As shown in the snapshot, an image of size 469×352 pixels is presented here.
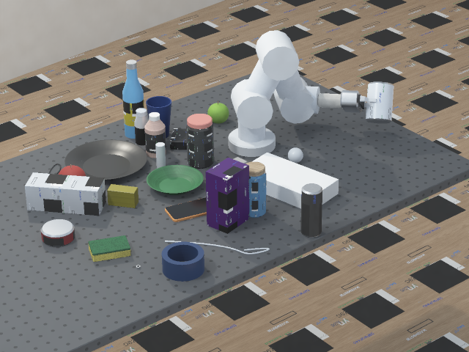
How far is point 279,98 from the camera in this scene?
150.21 inches

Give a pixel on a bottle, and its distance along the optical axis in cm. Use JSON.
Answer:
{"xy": [131, 98], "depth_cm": 379.5}

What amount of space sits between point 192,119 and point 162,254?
550mm

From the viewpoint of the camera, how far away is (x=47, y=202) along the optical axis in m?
3.495

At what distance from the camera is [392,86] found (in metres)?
3.783

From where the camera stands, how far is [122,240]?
10.947 feet

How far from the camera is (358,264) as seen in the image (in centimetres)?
486.5

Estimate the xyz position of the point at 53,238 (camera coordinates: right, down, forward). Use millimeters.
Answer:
(-457, 158, 3343)

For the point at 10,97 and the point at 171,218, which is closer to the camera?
the point at 171,218

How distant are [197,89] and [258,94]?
249.3cm

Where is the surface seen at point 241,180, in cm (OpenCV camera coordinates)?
(1.8, 1.2, 337.9)

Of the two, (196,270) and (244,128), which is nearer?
(196,270)

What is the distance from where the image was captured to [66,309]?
10.250ft

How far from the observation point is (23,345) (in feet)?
9.858

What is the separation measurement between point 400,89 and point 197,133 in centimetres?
264.2

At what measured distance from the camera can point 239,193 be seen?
339.0 cm

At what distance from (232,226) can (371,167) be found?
1.656 feet

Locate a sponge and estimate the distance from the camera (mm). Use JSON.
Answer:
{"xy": [109, 248], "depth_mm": 3302}

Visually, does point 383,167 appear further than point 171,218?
Yes
